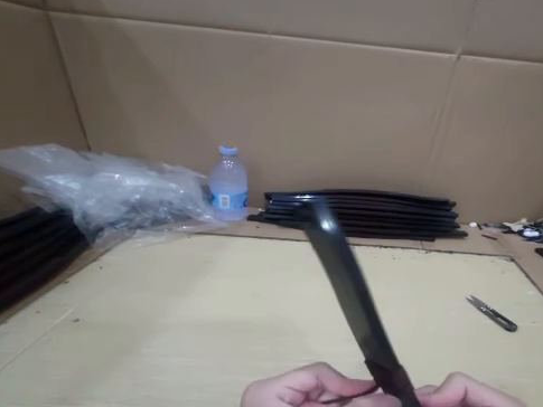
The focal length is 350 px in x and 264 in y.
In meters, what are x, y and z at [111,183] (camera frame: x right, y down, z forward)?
(-0.234, -0.036, 0.624)

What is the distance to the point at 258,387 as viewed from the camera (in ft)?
0.700

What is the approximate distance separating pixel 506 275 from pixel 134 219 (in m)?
0.699

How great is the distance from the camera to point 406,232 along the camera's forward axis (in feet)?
2.268

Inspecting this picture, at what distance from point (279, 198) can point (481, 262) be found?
0.438 meters

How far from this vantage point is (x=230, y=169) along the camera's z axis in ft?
2.440

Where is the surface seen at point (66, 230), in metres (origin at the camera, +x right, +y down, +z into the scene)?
(-0.323, 0.065, 0.673)

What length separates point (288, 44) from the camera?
698 mm

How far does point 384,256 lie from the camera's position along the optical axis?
0.618 m

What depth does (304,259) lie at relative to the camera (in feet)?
1.948

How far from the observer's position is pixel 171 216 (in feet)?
2.353

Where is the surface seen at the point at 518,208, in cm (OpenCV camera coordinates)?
(57.6, 0.8, 72.8)

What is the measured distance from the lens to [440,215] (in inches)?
27.67

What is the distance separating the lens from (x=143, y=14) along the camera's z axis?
0.741 meters

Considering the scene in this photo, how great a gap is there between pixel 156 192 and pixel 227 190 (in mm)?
131
